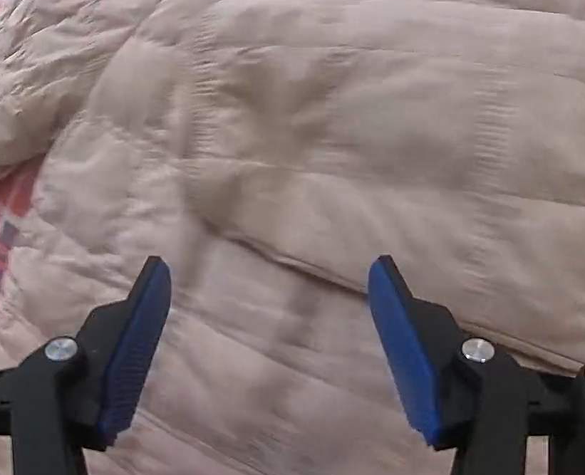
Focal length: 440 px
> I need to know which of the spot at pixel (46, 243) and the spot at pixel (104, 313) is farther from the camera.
spot at pixel (46, 243)
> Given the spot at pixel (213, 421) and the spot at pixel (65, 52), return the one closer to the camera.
spot at pixel (213, 421)
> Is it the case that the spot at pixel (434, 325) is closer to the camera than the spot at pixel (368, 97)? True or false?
True.
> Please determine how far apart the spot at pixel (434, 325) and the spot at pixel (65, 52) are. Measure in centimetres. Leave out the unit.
22.6
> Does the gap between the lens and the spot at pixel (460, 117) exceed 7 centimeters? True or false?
True.
